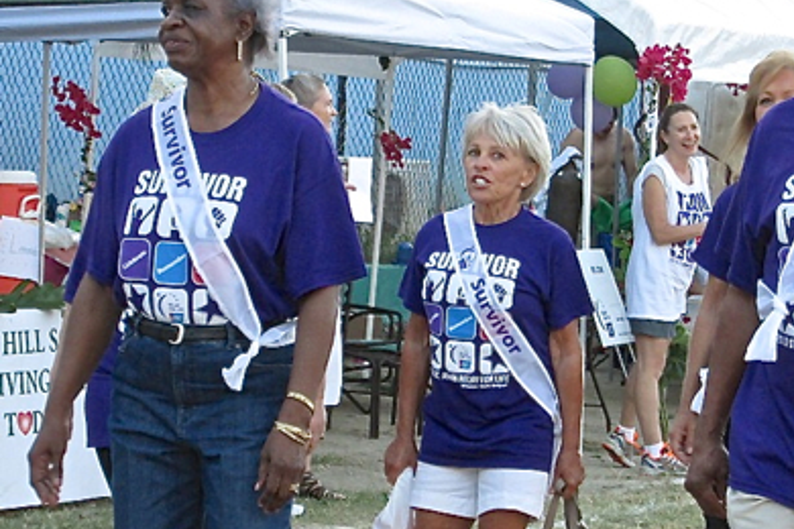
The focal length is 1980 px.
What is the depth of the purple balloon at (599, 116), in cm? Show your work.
Edges: (570, 116), (615, 116)
Real span ≈ 32.6 cm
Span in pixels = 615 − 570 = 45 px
Depth = focal length × real span / span in pixels = 1980 × 32.6 / 45 = 1434.4 cm
